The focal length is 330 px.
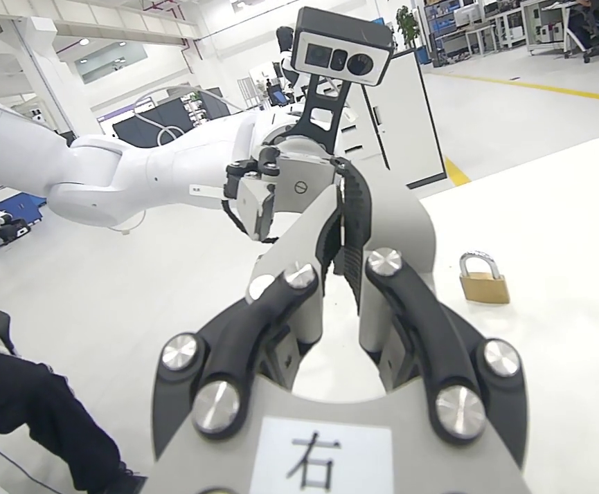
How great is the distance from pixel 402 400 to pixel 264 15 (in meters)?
7.456

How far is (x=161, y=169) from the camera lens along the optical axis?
0.424m

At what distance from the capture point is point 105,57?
19.376ft

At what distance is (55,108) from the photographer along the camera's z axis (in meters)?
5.097

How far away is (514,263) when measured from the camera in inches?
14.68

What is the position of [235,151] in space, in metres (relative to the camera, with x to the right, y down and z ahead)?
(-0.074, -0.113, 0.380)

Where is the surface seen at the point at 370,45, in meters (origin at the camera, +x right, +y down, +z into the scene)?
(0.051, -0.145, 0.214)

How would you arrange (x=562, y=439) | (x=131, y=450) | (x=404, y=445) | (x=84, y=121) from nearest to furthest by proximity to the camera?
(x=404, y=445) → (x=562, y=439) → (x=131, y=450) → (x=84, y=121)

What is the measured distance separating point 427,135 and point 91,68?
267.92 inches

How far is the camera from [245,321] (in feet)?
0.295

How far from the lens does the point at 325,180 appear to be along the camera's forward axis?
0.227 m

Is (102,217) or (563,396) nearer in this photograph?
(563,396)

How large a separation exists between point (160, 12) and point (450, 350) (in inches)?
320.80

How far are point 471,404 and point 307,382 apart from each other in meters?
0.327

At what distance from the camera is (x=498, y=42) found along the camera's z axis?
16.768 ft

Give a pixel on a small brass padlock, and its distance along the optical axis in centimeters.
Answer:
(485, 283), 34.0 centimeters

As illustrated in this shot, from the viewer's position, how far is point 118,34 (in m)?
5.624

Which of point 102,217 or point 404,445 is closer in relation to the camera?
point 404,445
